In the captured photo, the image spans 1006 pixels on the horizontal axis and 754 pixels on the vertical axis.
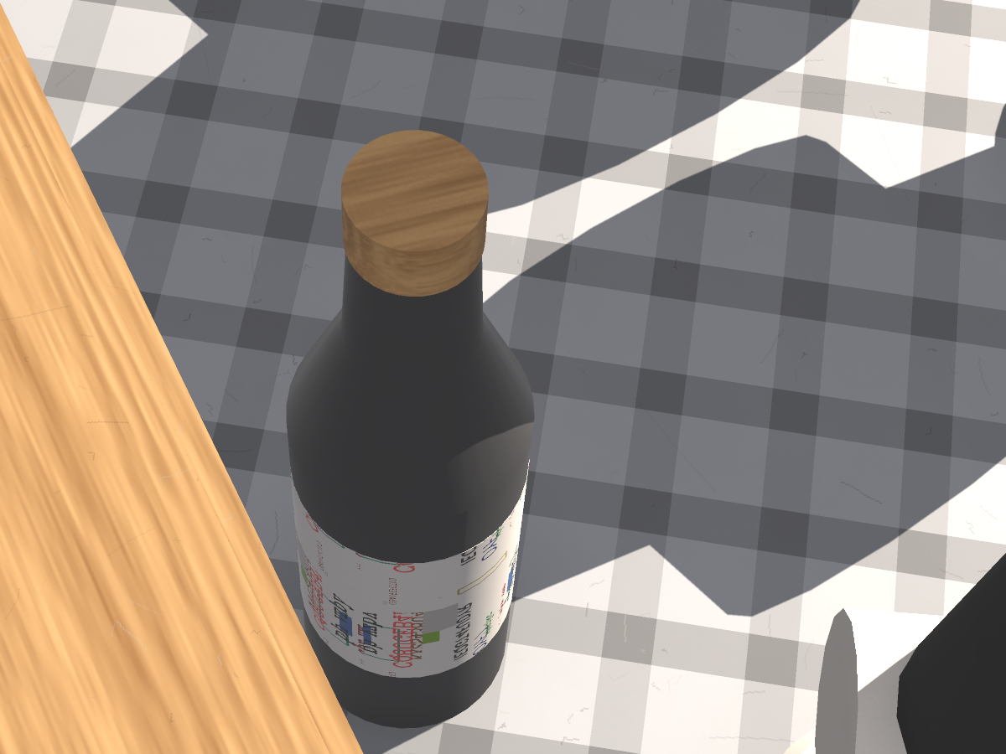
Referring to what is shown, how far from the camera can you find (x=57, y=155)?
31.7cm

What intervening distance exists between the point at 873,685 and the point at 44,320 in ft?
0.79

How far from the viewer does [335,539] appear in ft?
1.67

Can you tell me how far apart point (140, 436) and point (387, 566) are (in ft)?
0.73

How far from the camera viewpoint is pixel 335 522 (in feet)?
1.65

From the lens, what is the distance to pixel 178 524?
0.943ft

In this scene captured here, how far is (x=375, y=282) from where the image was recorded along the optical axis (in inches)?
16.90

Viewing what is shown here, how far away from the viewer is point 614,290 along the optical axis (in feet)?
2.25

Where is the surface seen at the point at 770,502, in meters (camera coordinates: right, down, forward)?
(0.084, 0.039, 0.651)

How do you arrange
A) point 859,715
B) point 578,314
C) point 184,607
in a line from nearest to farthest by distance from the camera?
1. point 184,607
2. point 859,715
3. point 578,314

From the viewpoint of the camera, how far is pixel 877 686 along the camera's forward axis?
47.2 centimetres

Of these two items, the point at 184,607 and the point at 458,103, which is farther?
the point at 458,103

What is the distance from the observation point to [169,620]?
28.0cm

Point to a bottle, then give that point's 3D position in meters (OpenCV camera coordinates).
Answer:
(410, 445), at (-0.021, 0.015, 0.473)

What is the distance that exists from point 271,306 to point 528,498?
108mm

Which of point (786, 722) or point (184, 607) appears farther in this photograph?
point (786, 722)

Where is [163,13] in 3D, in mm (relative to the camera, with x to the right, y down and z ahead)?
(-120, -128, 735)

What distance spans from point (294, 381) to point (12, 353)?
203 millimetres
